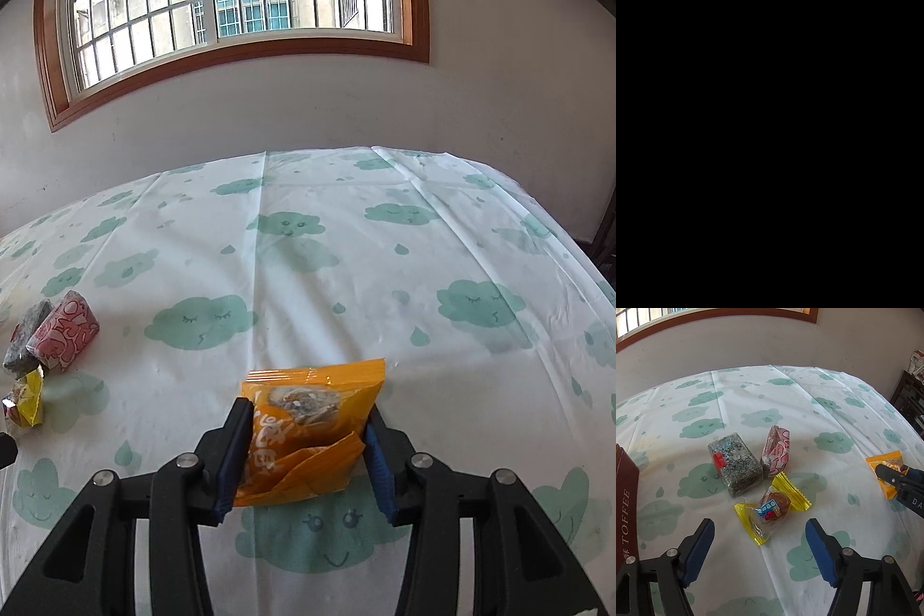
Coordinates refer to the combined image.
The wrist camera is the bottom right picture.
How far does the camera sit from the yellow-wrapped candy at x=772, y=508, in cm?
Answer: 12.4 centimetres.
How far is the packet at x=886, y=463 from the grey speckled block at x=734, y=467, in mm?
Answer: 194 millimetres.
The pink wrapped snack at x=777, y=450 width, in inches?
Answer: 1.0 inches.
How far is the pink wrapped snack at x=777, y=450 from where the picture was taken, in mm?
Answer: 146 millimetres.
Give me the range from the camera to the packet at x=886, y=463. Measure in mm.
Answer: 159 millimetres.
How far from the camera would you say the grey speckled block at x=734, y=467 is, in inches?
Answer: 5.5 inches.
